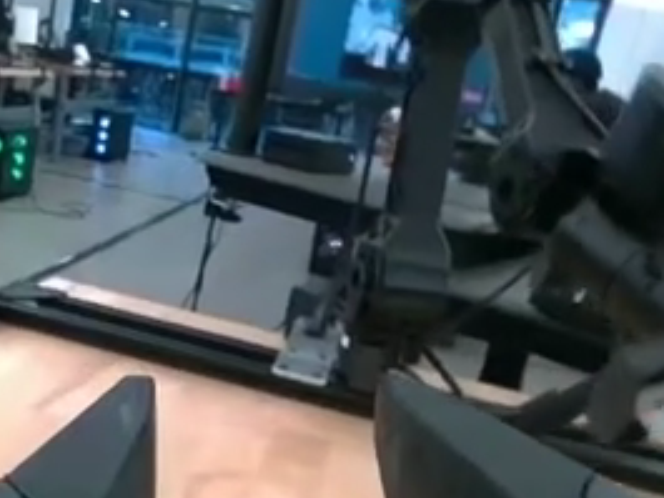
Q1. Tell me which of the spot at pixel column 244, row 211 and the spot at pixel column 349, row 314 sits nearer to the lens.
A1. The spot at pixel column 349, row 314.

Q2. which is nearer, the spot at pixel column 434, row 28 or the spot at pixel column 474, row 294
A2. The spot at pixel column 434, row 28.

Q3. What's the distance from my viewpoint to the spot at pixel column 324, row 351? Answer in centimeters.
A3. ~82.1 cm.

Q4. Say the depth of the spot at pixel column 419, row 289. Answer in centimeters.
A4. ~73.6 cm.

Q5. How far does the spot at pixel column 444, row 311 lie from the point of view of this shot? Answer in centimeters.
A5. ~75.3 cm.

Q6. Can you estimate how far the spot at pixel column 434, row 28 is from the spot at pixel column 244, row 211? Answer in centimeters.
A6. ~72.3 cm.

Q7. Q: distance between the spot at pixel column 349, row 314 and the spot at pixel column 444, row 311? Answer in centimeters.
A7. ~8.6 cm.

